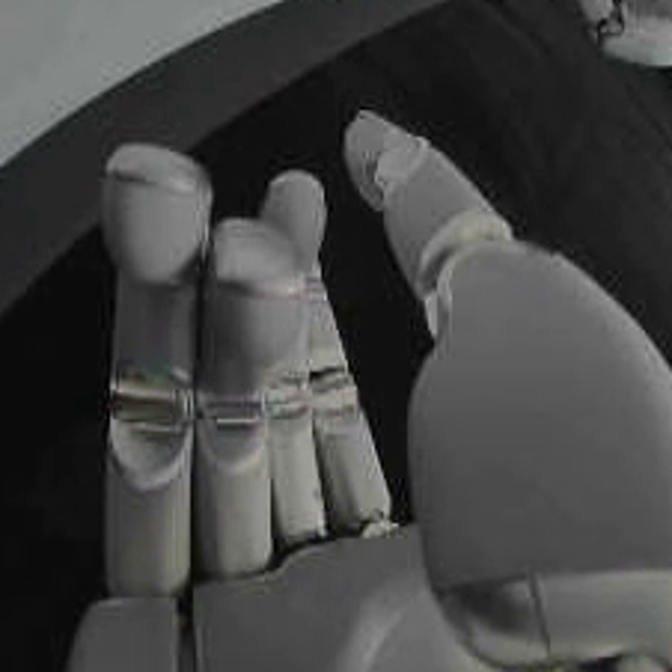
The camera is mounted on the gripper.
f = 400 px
Of the pair pixel (170, 96) and pixel (272, 60), the one farther out is pixel (272, 60).
Of the pair pixel (194, 57) and pixel (289, 55), the one farther out is pixel (289, 55).
Of the pair pixel (46, 230) and pixel (188, 102), the one farther out is pixel (188, 102).
